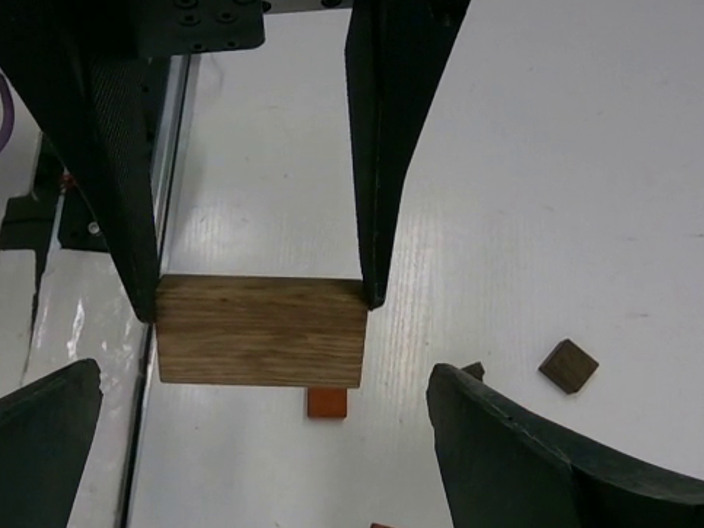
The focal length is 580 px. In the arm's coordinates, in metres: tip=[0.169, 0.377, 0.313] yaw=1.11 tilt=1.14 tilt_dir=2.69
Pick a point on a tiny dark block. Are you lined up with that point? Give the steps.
Tiny dark block: at (569, 366)
Spot straight below the gripper: (267, 384)
Gap right in the image ≈ 0.209 m
Gap up in the image ≈ 0.046 m
Image right, in the arm's axes = (cos(yaw), sin(yaw)) = (cos(1.11), sin(1.11)) = (0.445, 0.896)
Image up, in the arm's axes = (-sin(yaw), cos(yaw)) = (-0.896, 0.445)
Move = gap right × image right + gap up × image up = 0.209 × (0.445, 0.896) + 0.046 × (-0.896, 0.445) = (0.052, 0.208) m
New position = tip + move = (0.169, 0.377) + (0.052, 0.208) = (0.221, 0.585) m
Distance to move = √(0.052² + 0.208²) = 0.214 m
Lined up (within 0.02 m)? 0.214 ≥ 0.02, so no
